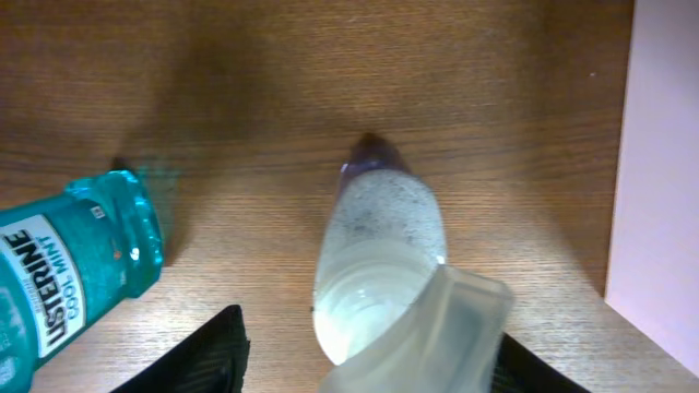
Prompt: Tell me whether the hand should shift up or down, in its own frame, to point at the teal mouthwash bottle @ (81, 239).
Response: In the gripper frame, the vertical direction toward the teal mouthwash bottle @ (81, 239) is down.

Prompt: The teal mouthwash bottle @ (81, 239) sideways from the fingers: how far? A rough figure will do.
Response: Around 13 cm to the left.

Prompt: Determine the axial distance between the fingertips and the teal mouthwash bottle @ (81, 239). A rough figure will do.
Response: The teal mouthwash bottle @ (81, 239) is 7 cm ahead.

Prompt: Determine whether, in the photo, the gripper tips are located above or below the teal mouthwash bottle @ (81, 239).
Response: In the photo, the gripper tips are below the teal mouthwash bottle @ (81, 239).

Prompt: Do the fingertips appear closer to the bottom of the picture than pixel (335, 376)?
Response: No.

